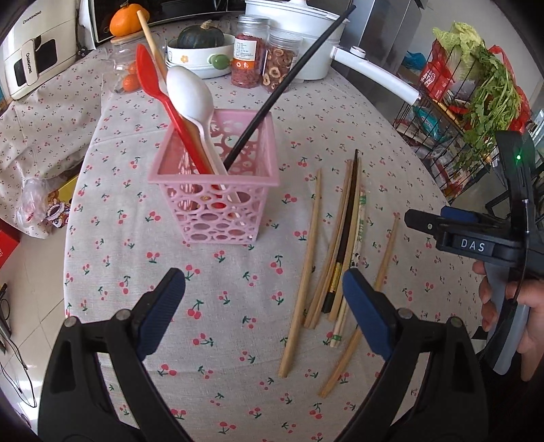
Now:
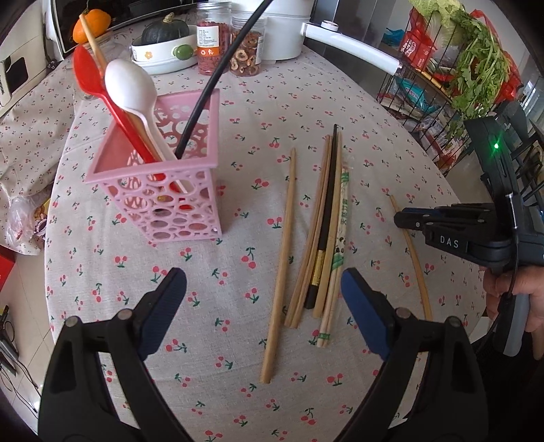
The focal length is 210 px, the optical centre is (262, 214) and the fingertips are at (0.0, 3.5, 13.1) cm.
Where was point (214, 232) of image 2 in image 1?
[249, 238]
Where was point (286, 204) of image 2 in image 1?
[311, 219]
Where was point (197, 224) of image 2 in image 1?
[236, 230]
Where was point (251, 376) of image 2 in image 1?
[270, 370]
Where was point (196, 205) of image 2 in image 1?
[244, 214]
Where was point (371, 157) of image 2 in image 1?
[385, 182]
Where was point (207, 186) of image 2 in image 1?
[260, 200]
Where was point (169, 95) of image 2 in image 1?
[225, 110]
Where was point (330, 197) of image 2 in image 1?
[349, 216]
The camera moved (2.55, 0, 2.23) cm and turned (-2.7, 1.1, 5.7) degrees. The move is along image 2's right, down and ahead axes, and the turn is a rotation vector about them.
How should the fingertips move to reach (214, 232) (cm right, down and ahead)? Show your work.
Same point in image 1: (249, 238)
Lens distortion: small
With the camera's turn undone = (249, 238) rotated by (2.7, -1.1, -5.7) degrees = (247, 229)
Parallax in x = 247 − 214 = 33 px
Pixels from centre = 247 − 262 = -15 px
Depth = (focal length × move right − pixels from centre × move ahead) / parallax = (210 × 2.55 − (-15) × 2.23) / 33 = (535.5 − (-33.45)) / 33 = 568.95 / 33 = 17.2 cm
Right of the camera = (x − centre x) × depth / focal length = (214 − 262) × 17.2 / 210 = -3.9 cm
Down from the camera = (y − centre y) × depth / focal length = (232 − 214) × 17.2 / 210 = 1.5 cm
Offset = (right, down, depth) − fingertips = (-3.9, 1.5, 17.2) − (0.0, 3.5, 13.1) = (-3.9, -2.0, 4.1) cm
If I closed now, would that point be between the fingertips? no
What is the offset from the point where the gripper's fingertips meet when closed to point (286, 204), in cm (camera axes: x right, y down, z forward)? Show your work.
Same point in image 1: (311, 219)
Lens distortion: small
With the camera's turn undone = (311, 219) rotated by (2.7, -1.1, -5.7) degrees = (307, 204)
Parallax in x = 307 − 286 = 21 px
Pixels from centre = 307 − 262 = 45 px
Depth = (focal length × move right − pixels from centre × move ahead) / parallax = (210 × 2.55 − 45 × 2.23) / 21 = (535.5 − 100.35) / 21 = 435.15 / 21 = 20.7 cm
Right of the camera = (x − centre x) × depth / focal length = (286 − 262) × 20.7 / 210 = 2.4 cm
Down from the camera = (y − centre y) × depth / focal length = (204 − 214) × 20.7 / 210 = -1.0 cm
Offset = (right, down, depth) − fingertips = (2.4, -1.0, 20.7) − (0.0, 3.5, 13.1) = (2.4, -4.5, 7.6) cm
If I closed now, would that point be between the fingertips? no
